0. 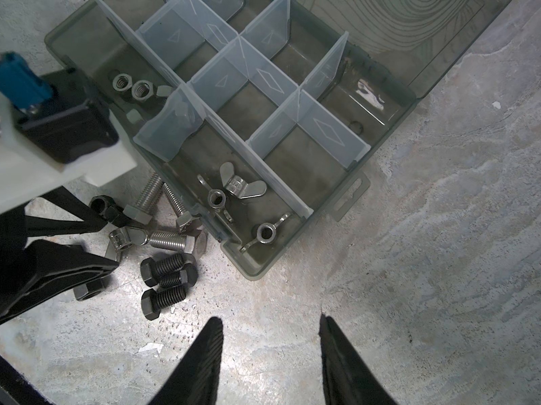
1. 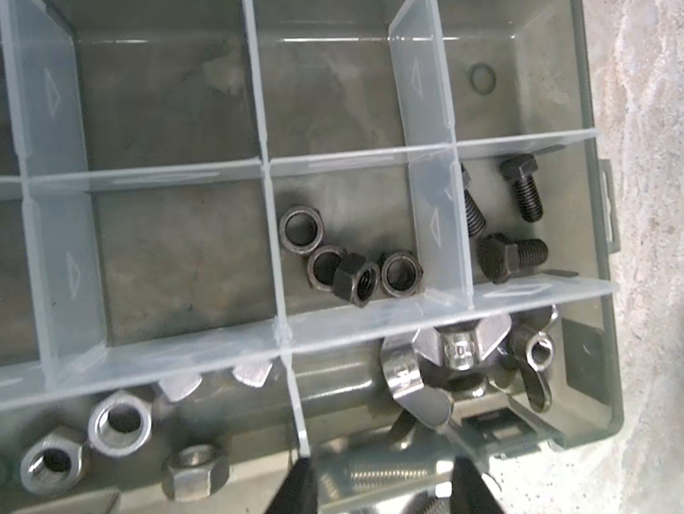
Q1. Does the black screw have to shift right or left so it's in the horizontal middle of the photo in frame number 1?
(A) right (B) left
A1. (B) left

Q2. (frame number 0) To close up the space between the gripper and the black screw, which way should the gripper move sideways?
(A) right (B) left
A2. (B) left

